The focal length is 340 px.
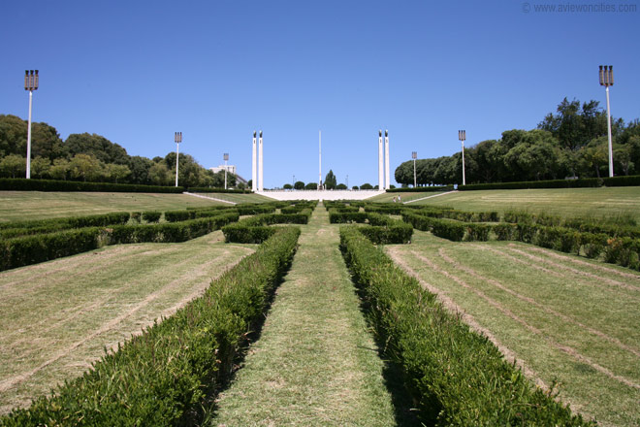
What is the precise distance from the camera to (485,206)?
32625 mm

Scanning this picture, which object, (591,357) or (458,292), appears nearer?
(591,357)

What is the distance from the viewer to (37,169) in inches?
1933

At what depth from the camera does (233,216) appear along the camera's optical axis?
64.6ft

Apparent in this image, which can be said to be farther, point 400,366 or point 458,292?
point 458,292

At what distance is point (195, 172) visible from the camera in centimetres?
7131

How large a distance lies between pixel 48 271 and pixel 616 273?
14.5m

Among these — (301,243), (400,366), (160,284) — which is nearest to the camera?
(400,366)

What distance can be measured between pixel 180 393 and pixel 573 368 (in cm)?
457

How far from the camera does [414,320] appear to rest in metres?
3.83

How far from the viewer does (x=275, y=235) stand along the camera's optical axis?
36.6 ft

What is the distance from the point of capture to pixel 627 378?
405 cm

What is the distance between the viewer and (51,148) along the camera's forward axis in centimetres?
5494

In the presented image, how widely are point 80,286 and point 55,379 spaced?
14.3ft

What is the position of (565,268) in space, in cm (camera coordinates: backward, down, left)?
(-918, 146, -655)

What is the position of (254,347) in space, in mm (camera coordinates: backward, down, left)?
(-4840, 1886, 919)

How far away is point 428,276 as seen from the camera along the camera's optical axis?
28.9ft

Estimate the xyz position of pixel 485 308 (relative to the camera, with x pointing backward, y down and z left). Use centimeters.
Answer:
(-645, 177, -310)

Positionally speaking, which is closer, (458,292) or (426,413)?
(426,413)

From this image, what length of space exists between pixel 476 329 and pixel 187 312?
4281 millimetres

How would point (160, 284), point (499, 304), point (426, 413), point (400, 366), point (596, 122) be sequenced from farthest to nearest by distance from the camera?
point (596, 122), point (160, 284), point (499, 304), point (400, 366), point (426, 413)

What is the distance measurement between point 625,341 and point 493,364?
373cm

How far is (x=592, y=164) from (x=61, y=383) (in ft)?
206
